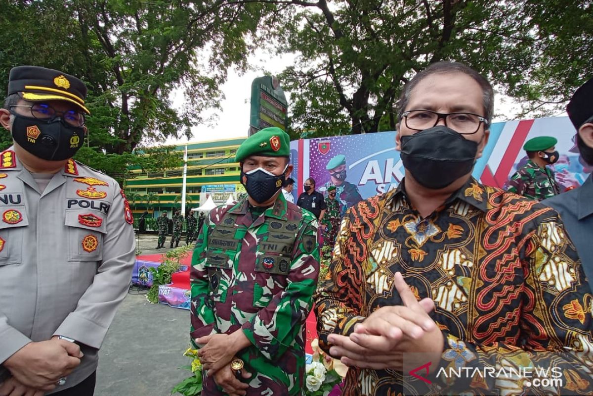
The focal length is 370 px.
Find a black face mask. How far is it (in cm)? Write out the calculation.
Pixel: (438, 156)
Edge pixels: (401, 155), (475, 157)
Apparent span = sqrt((475 - 401)^2 + (157 - 155)^2) = 74 px
Real span: about 12.2 cm
Distance = focal length * real span / apparent span = 370 * 12.2 / 74 = 61.0 cm
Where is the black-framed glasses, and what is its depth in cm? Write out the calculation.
Pixel: (449, 119)
Edge pixels: (403, 118), (485, 123)
Apparent span = sqrt((485 - 403)^2 + (123 - 118)^2) = 82 px
Real span: about 13.9 cm
Distance = focal length * real span / apparent span = 370 * 13.9 / 82 = 62.7 cm
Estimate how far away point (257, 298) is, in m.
0.920
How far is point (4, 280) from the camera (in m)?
0.786
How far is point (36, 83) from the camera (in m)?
0.863
